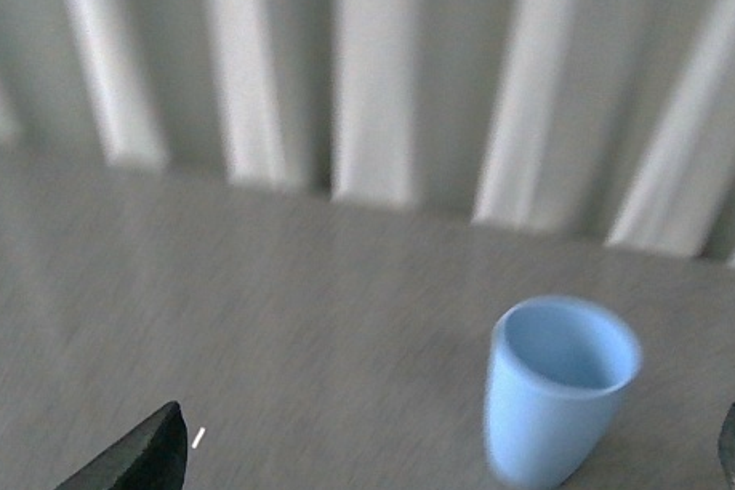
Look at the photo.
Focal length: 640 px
the blue cup near [564, 369] side relative to gripper (left/right) = right
TCP advance needed to reach the blue cup near [564, 369] (inches) = 9.8
